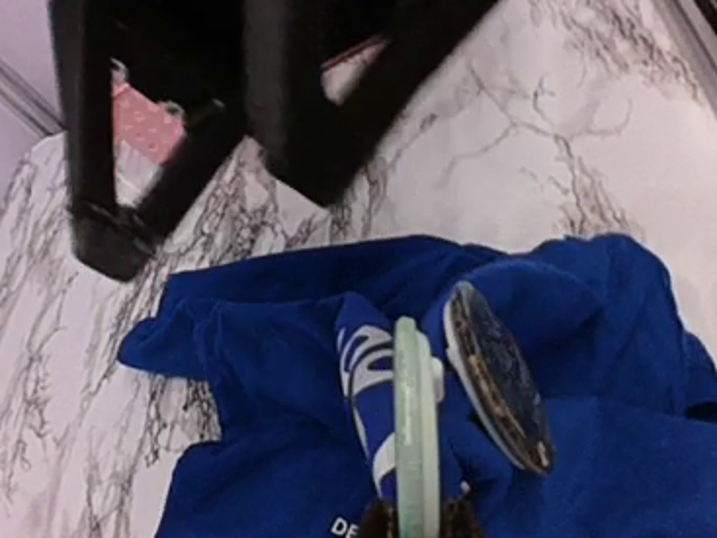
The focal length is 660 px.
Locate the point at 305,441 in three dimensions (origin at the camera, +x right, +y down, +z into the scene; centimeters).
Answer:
(-2.6, 8.2, 31.3)

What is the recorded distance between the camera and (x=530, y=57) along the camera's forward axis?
372mm

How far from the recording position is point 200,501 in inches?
12.69

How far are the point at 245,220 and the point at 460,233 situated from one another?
164mm

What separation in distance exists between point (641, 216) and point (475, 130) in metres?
0.12

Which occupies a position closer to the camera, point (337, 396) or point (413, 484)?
point (413, 484)

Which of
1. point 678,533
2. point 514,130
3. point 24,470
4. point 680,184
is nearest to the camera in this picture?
point 678,533

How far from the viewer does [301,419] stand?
0.32m

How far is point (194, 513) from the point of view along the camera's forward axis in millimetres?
323

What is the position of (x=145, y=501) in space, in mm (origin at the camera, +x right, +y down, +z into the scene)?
(-123, 135, 359)

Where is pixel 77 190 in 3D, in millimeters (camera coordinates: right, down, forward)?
(-59, -15, 131)

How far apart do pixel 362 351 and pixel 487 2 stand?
0.13m

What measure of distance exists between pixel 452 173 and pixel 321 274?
0.296ft

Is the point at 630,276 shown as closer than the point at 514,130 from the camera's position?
Yes

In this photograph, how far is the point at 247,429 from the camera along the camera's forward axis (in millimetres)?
334

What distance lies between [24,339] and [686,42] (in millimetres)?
544

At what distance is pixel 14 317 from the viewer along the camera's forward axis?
0.56m

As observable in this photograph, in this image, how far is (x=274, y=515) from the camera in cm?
30.1

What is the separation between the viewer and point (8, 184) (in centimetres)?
74.1

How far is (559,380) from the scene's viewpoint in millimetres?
203

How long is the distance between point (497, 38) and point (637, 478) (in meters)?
0.32

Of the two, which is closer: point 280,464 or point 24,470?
point 280,464

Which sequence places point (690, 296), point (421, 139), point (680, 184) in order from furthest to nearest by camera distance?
point (421, 139) > point (680, 184) > point (690, 296)
